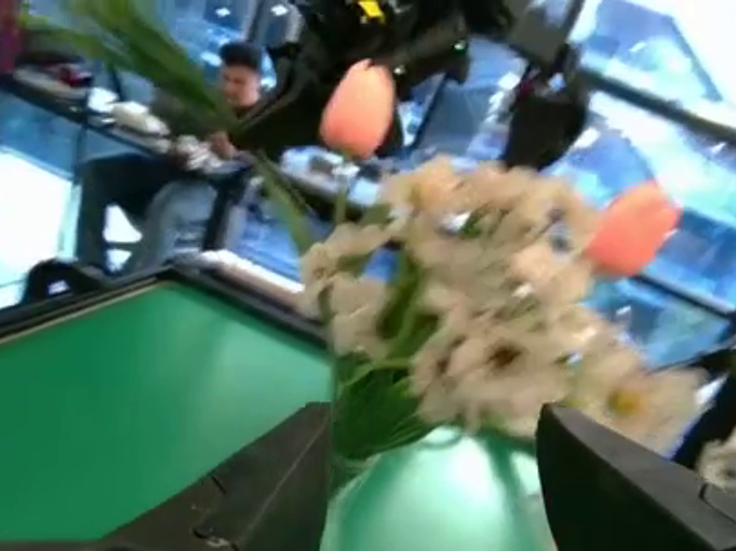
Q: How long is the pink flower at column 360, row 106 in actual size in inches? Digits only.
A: 1.9
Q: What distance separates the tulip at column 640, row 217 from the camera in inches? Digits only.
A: 10.6
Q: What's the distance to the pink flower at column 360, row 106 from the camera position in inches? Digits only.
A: 11.9
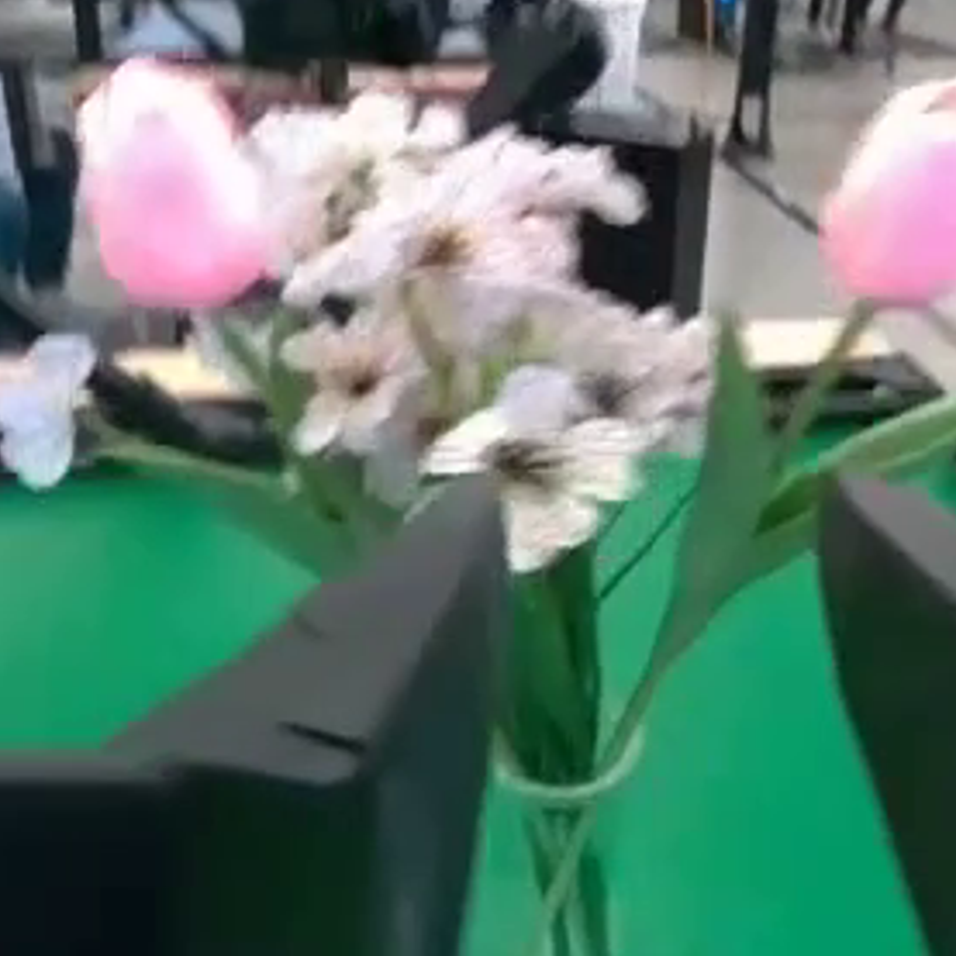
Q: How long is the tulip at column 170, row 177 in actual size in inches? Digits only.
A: 1.9
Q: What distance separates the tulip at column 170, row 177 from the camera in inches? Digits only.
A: 8.1
